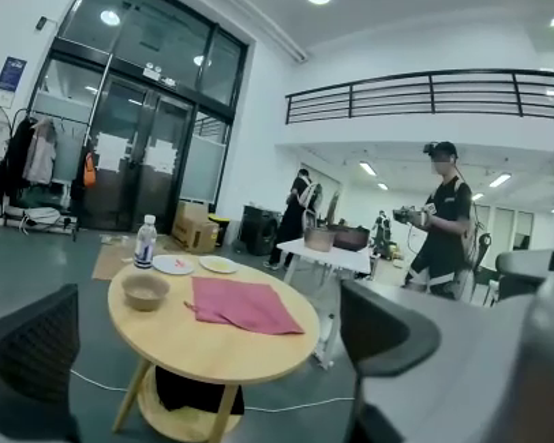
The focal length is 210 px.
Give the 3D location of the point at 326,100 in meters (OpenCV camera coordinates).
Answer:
(1.219, -2.587, 4.127)

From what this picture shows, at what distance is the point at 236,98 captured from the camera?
3.859 metres

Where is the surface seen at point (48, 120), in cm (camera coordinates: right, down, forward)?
(-262.7, -113.0, 123.8)

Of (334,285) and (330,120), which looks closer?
(334,285)

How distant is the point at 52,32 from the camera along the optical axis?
2.810 ft

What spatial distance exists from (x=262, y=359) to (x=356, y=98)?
4594 mm

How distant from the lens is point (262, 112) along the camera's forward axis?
414.9cm

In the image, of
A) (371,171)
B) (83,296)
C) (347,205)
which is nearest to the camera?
(83,296)

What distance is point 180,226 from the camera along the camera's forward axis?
3.050 metres

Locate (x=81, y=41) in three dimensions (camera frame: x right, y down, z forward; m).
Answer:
(-2.710, -2.642, 1.356)

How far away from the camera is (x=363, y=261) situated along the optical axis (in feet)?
4.829

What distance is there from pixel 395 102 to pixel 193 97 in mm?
3729

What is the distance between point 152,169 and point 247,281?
305.7 cm

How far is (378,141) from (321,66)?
2441 mm

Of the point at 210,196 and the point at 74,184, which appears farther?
the point at 210,196

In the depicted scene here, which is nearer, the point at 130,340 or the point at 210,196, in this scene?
the point at 130,340

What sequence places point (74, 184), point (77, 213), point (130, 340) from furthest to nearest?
point (77, 213)
point (74, 184)
point (130, 340)

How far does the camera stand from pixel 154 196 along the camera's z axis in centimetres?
302.0

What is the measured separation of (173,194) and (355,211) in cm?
656.6

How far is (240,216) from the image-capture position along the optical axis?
170.15 inches

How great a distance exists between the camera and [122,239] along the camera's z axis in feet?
7.981

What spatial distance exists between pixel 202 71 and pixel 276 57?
207.6 centimetres

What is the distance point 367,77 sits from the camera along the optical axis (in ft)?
11.710
